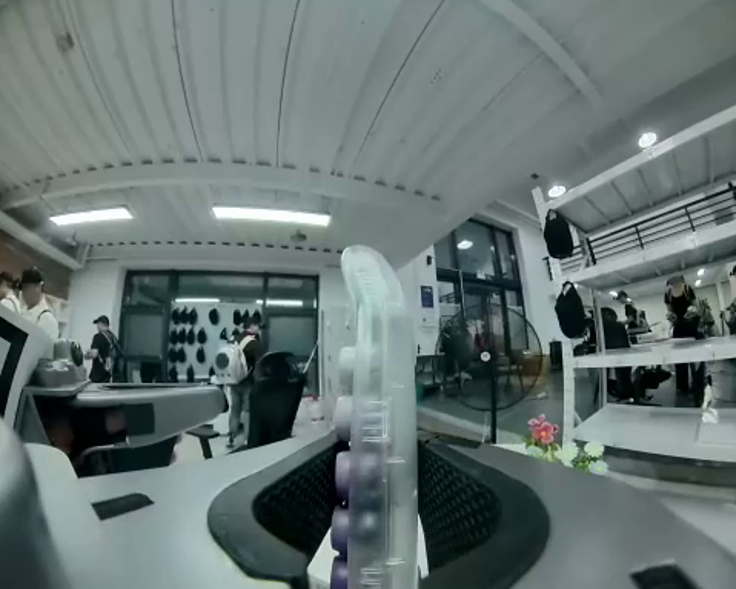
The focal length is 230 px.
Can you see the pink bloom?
Yes
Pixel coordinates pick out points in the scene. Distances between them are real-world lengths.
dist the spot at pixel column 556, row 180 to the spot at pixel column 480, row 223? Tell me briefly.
Best guess: 7.8 feet.
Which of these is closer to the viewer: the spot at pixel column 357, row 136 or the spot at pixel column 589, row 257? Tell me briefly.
Pretty sure it's the spot at pixel column 589, row 257.
